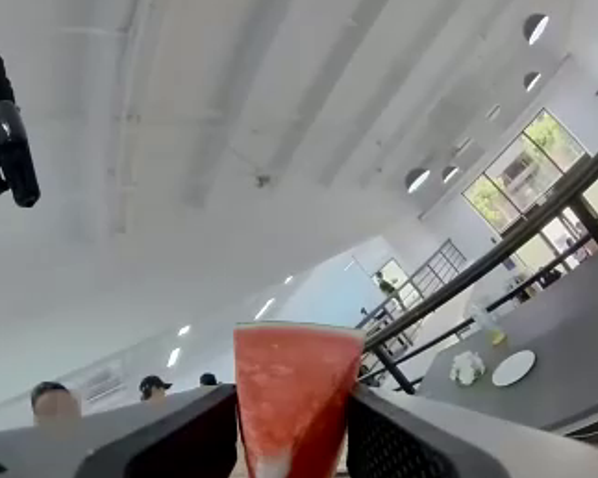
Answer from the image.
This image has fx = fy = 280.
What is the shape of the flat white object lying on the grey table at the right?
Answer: The flat white object appears round, like a disc.
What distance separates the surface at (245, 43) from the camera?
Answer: The depth is 7.6ft.
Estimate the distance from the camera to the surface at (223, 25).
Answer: I'd say 6.7ft.
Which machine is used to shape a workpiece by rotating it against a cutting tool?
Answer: A lathe
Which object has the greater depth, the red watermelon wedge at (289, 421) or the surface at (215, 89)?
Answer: Probably the surface at (215, 89).
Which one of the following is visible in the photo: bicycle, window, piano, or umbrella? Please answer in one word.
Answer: Window
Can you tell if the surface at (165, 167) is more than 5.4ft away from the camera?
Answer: Yes.
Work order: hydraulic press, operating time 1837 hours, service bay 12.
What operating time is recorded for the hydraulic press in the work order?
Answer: 1837 hours
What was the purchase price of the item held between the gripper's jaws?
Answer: The photo cannot show that.
